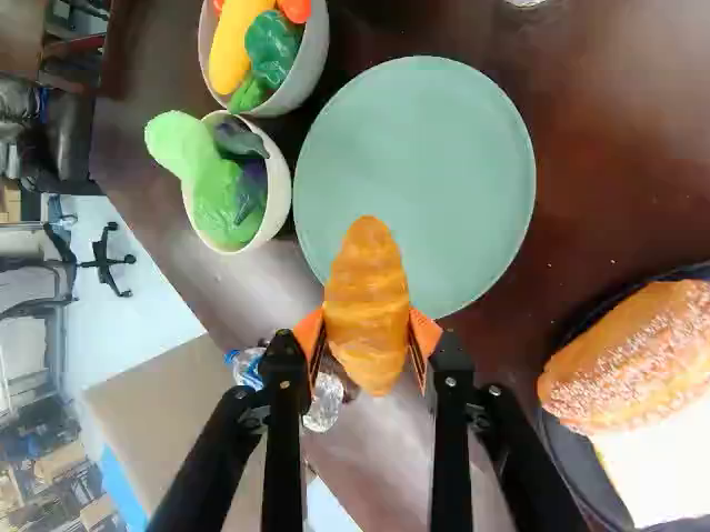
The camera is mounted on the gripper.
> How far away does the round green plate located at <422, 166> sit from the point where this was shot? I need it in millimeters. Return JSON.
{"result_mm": 261}
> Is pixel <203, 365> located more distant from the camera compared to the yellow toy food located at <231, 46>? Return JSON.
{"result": true}
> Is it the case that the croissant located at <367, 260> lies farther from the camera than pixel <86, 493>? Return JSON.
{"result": false}
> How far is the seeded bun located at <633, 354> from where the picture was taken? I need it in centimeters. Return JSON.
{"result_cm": 15.0}
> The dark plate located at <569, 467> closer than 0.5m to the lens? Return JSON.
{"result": true}
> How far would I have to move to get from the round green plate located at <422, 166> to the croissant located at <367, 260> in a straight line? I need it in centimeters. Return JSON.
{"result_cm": 15.2}
